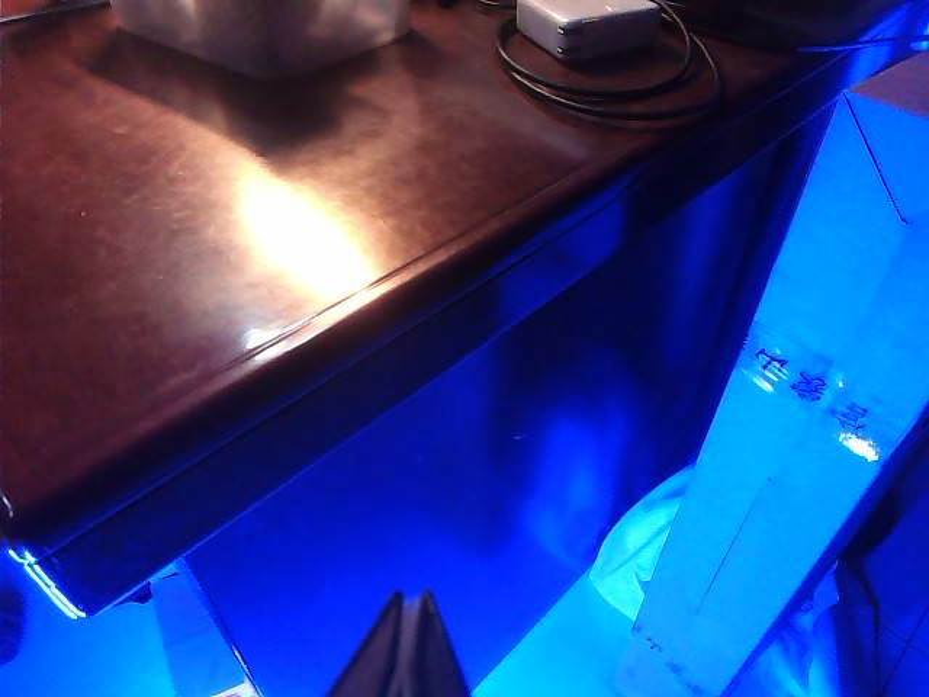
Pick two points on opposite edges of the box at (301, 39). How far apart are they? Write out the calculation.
Physical span ≈ 19.4 cm
Edge pixels: (145, 39), (397, 39)
Span in the image = 397 - 145 = 252 px
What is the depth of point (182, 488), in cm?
23.6
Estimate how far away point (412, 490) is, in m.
0.501
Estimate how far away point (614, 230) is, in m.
0.371
